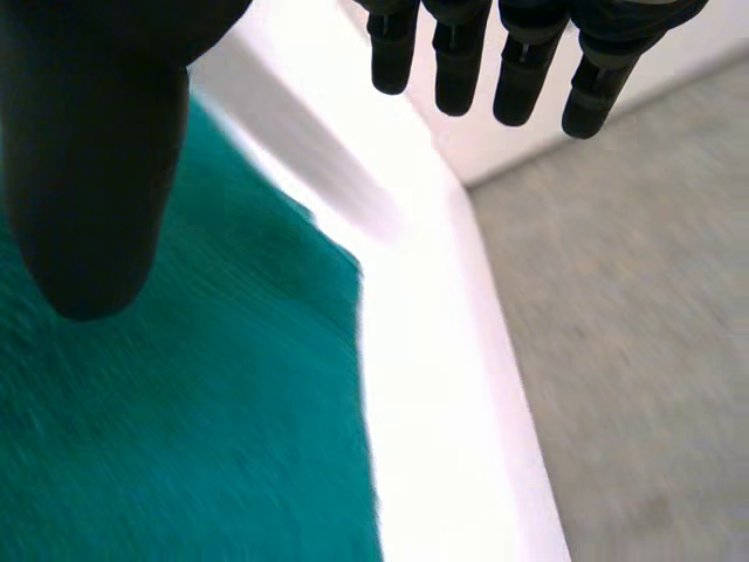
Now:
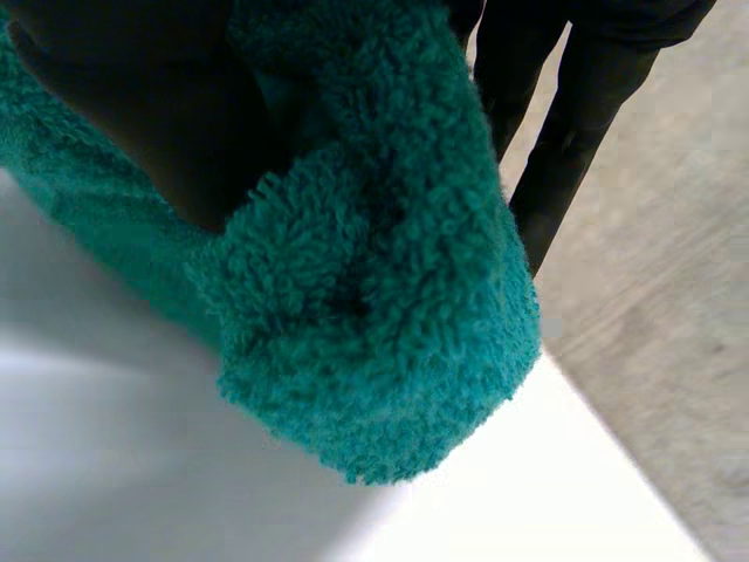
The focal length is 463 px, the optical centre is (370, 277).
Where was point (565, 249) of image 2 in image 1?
[612, 402]
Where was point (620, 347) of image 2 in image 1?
[629, 527]
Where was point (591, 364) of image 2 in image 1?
[592, 528]
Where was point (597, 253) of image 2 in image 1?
[643, 421]
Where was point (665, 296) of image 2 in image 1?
[696, 501]
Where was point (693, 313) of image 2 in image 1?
[720, 533]
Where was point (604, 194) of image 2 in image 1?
[674, 367]
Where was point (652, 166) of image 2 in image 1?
[736, 362]
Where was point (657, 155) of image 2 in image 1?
[746, 353]
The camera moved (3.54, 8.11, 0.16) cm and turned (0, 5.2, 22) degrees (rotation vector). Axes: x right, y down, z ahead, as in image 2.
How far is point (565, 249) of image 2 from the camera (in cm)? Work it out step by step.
In image 1: (612, 402)
Lens distortion: small
Without the rotation = (612, 402) rotated by (0, -5.2, -22) degrees = (589, 309)
Shift in y = 309 - 249 = 60 px
Pixels from centre = 309 - 277 = 32 px
Depth = (focal length × move down - pixels from centre × move ahead) / shift = (463 × 8.11 - 32 × 0.16) / 60 = (3754.93 - 5.12) / 60 = 3749.81 / 60 = 62.5 cm
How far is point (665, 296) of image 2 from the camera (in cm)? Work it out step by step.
In image 1: (696, 501)
Lens distortion: small
Without the rotation = (696, 501) rotated by (0, -5.2, -22) degrees = (692, 365)
Shift in y = 365 - 296 = 69 px
Pixels from centre = 365 - 277 = 88 px
Depth = (focal length × move down - pixels from centre × move ahead) / shift = (463 × 8.11 - 88 × 0.16) / 69 = (3754.93 - 14.08) / 69 = 3740.85 / 69 = 54.2 cm
